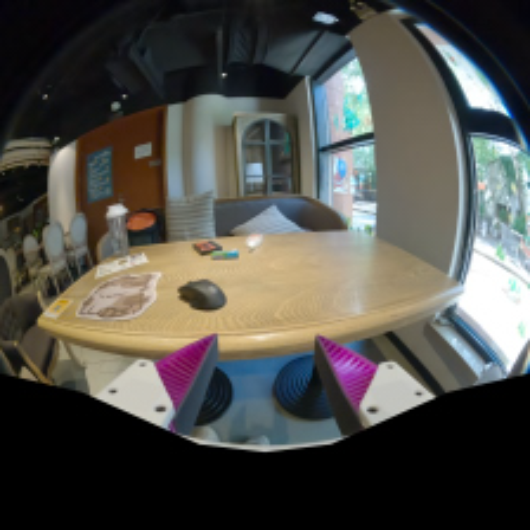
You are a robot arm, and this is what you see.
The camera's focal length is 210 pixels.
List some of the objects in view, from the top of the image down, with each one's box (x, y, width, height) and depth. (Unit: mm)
- glass door cabinet: [234, 114, 64, 82]; 2405 mm
- striped pillow: [166, 192, 49, 49]; 1606 mm
- gray sofa: [215, 196, 133, 41]; 1754 mm
- white plastic object: [106, 203, 22, 15]; 658 mm
- clear plastic bottle: [106, 203, 22, 55]; 670 mm
- striped pillow: [232, 206, 73, 31]; 1635 mm
- white chair: [97, 232, 17, 31]; 1208 mm
- white plastic object: [246, 234, 17, 17]; 765 mm
- white paper card: [95, 253, 54, 26]; 694 mm
- black computer mouse: [177, 279, 50, 31]; 392 mm
- white plastic object: [95, 360, 80, 68]; 69 mm
- white plastic object: [360, 362, 75, 66]; 69 mm

